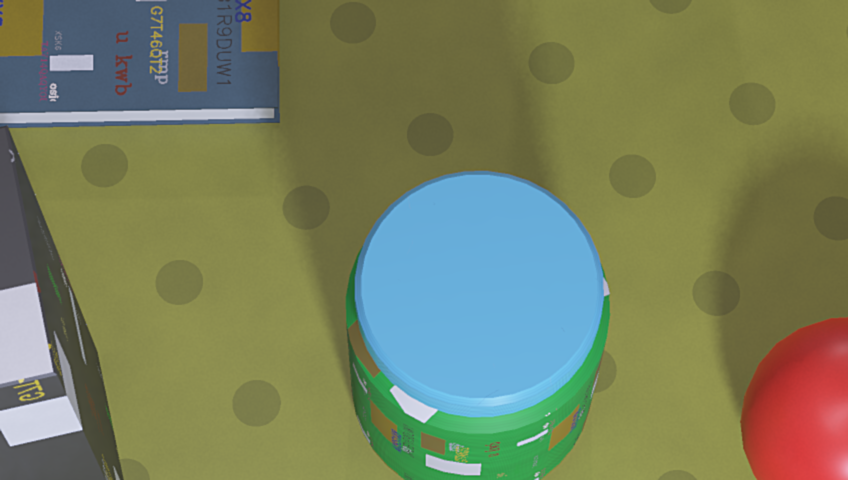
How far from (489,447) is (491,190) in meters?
0.080

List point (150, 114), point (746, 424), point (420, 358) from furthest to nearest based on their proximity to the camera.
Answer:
point (150, 114) > point (746, 424) > point (420, 358)

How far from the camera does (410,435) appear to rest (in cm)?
77.1

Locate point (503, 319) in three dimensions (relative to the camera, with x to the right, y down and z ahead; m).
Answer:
(0.024, 0.024, 0.740)

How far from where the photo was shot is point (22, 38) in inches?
34.37

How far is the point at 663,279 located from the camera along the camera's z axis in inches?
33.80

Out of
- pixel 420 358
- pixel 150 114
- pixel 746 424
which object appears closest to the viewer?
pixel 420 358

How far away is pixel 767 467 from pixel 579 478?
7.2cm

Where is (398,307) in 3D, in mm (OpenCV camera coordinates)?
(-8, 20, 741)

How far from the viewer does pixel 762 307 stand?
855mm

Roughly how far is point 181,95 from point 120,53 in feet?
0.089

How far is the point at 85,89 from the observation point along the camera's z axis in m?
0.867

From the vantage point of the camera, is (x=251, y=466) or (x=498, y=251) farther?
(x=251, y=466)

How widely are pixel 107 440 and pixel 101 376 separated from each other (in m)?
0.051

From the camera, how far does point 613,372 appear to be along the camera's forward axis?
2.779ft

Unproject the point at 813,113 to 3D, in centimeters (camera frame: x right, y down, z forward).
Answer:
(13.8, -4.5, 88.0)

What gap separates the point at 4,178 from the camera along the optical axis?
2.143 feet

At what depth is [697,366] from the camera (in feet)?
2.782

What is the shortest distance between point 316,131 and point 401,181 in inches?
1.40

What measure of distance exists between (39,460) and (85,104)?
0.645ft

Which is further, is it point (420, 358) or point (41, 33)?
point (41, 33)

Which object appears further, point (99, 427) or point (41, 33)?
point (41, 33)

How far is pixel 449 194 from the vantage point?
753 millimetres
